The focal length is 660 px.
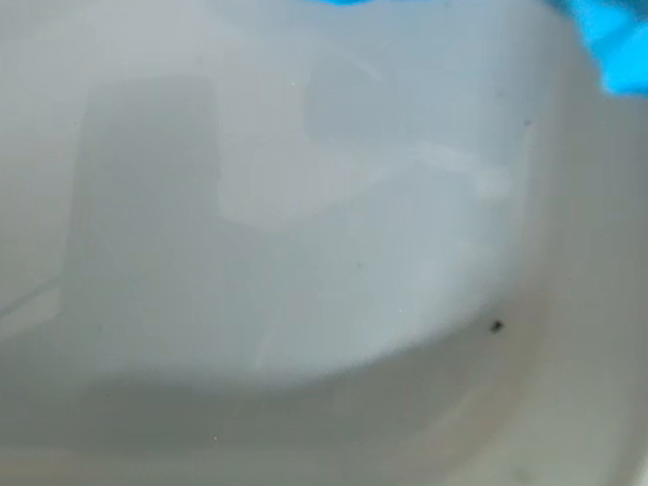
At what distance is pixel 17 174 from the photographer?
0.301ft

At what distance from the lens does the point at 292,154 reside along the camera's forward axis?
100 millimetres

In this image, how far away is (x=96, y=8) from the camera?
3.54 inches

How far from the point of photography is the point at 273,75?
9.7 centimetres

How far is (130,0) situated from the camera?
0.091 meters

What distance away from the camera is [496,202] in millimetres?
107

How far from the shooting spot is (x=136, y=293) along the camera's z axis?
9.8 centimetres

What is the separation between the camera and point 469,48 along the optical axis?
10.3 centimetres

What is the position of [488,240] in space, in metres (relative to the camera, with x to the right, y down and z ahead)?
(0.023, -0.001, 0.108)

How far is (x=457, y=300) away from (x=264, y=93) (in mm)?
41

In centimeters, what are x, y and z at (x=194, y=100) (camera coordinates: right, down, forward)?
(-1.9, -2.0, 9.5)

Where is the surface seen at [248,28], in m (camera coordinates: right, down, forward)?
(-0.011, -0.029, 0.094)

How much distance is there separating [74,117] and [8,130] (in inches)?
0.40

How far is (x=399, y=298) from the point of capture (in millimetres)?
106

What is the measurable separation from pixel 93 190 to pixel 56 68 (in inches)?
0.69
